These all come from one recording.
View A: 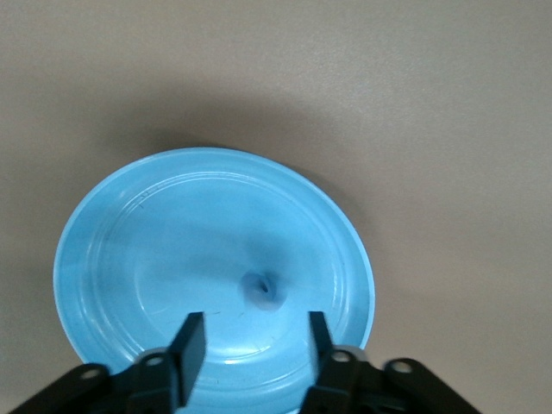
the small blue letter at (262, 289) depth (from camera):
223 mm
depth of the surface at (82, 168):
205 mm
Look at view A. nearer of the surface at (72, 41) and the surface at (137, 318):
the surface at (72, 41)
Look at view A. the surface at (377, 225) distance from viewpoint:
214 mm
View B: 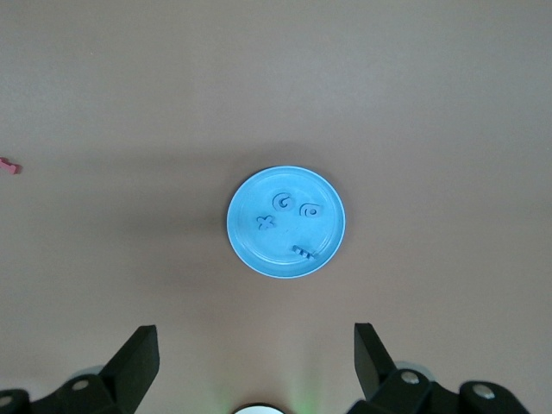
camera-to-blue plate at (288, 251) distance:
590 mm
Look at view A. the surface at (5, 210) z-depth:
213 mm
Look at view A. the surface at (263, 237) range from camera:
211 mm
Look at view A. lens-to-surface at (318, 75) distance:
188 mm
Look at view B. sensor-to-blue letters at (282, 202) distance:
563 mm
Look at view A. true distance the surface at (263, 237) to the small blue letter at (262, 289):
38 mm
